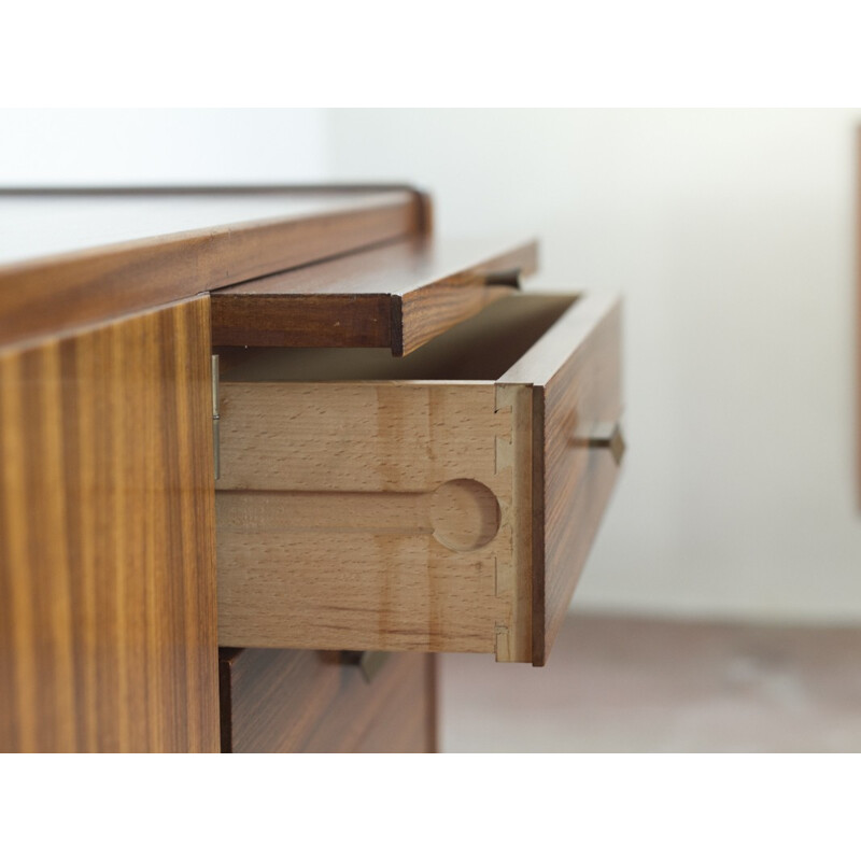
Q1. Where along the depth axis is the open drawer near (x=420, y=484), counting from the camera?
A1. It's 104.1 centimetres away.

Q2. What's the range from the camera to the circular cutout in wood?
A2. 104.3 centimetres, roughly.

Q3. Depth to the point at (x=326, y=492), please.
A3. I'd say 105.0 centimetres.

Q4. Where along the depth axis is the point at (x=139, y=641), counting from the camera?
A4. Looks like 96.7 centimetres.

Q5. For this image, determine the depth of the point at (x=90, y=482).
A5. About 91.2 centimetres.

Q6. Is distance camera to the point at (x=118, y=629) smaller than 50 centimetres? Write 1 for yes and 0 for no.
A6. 0

Q7. Q: distance between the open drawer near (x=420, y=484) and the circular cutout in wood near (x=464, y=514)?
A7. I get 2.6 centimetres.

